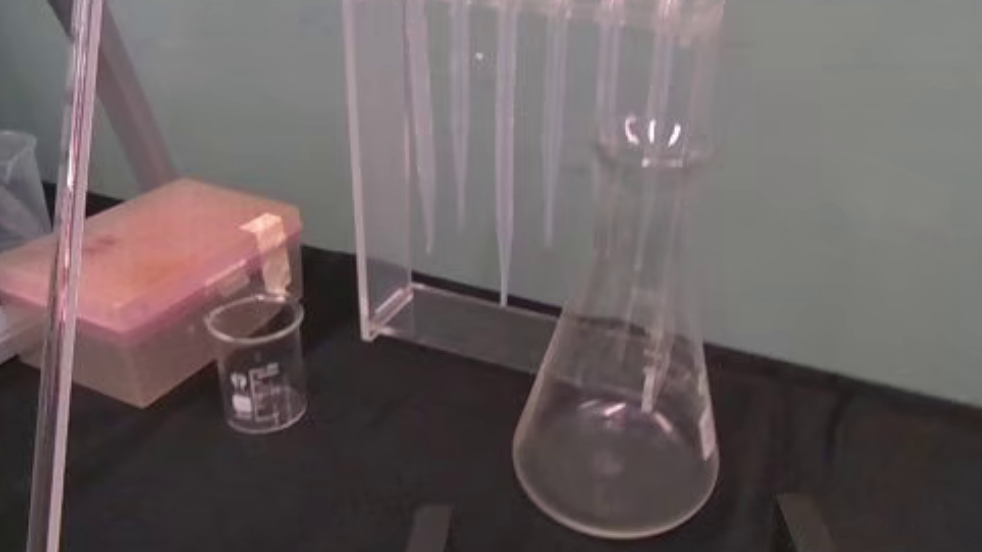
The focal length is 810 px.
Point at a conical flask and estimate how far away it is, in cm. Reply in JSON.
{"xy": [616, 455], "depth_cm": 31.5}
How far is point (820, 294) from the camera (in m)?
0.671
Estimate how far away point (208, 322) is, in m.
0.336
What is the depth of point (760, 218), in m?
0.663
